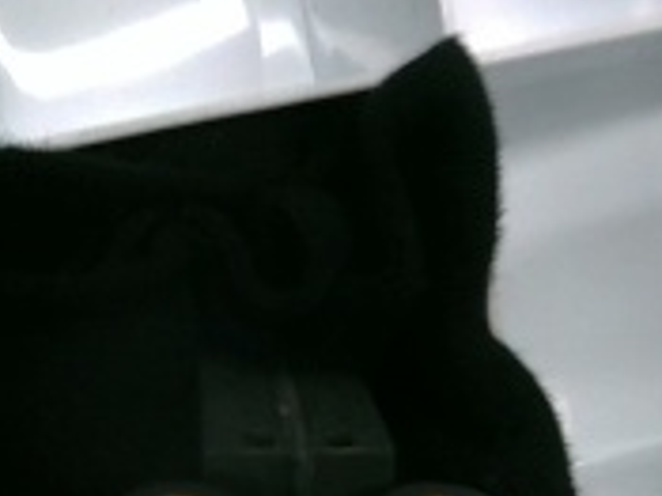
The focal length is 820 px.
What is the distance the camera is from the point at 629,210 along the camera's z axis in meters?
0.156

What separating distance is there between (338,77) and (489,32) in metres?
0.027

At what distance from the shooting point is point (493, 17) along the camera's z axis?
0.147 meters

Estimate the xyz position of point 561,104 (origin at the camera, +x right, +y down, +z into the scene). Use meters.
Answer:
(0.038, -0.024, 0.151)

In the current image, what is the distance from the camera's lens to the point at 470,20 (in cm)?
14.6

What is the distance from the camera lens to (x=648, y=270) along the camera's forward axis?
0.157 metres

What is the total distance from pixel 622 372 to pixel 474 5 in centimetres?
7.0

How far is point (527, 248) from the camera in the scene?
152mm

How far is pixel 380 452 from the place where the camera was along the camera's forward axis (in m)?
0.078

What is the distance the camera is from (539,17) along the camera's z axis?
0.489 ft

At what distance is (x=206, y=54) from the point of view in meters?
0.135

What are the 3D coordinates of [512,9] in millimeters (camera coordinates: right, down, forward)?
(29, -39, 148)

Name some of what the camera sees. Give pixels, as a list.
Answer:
- black fuzzy cloth pouch (213, 346)
